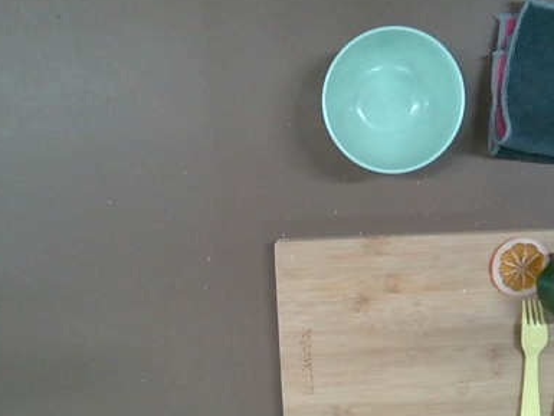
**Question:** How far is the yellow forks at (531, 389) from me, looking through this camera?
**Answer:** 0.523m

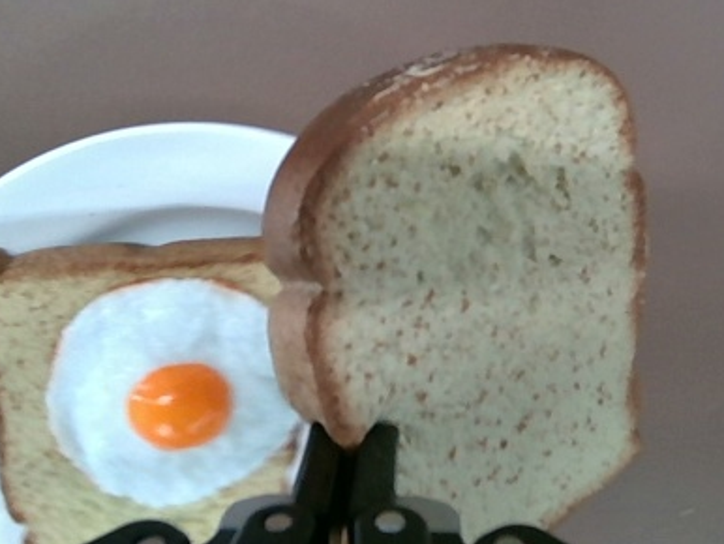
**Question:** How far is the point at (182, 314) from me, looking through this camera?
**Answer:** 0.260m

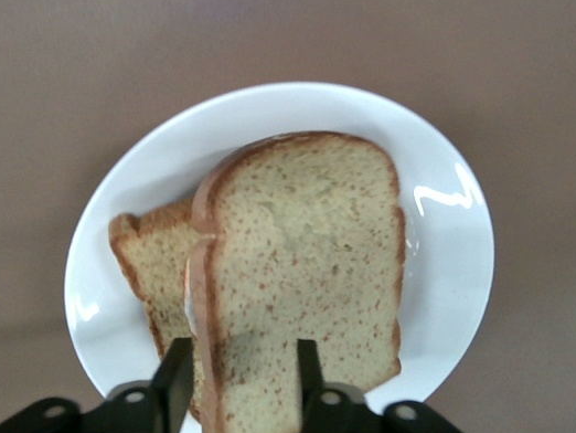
**Question:** How far is the small white plate at (449, 263) from me, looking through this camera?
**Answer:** 0.244m

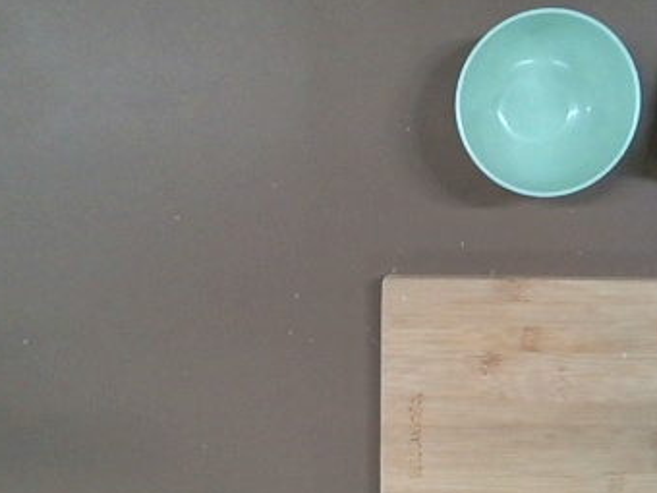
**Question:** How far is the point at (406, 242) from me, looking through this camera?
**Answer:** 0.557m

